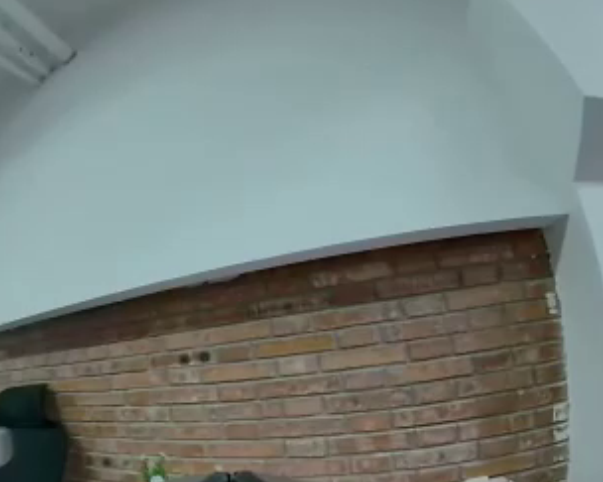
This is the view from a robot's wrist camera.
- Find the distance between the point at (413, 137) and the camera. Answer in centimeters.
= 80.9
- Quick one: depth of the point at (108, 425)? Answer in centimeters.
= 75.8
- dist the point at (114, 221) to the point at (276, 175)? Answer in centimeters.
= 52.5
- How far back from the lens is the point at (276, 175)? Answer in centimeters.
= 81.4
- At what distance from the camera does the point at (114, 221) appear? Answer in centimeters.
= 84.7
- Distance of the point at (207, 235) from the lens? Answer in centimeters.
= 78.5
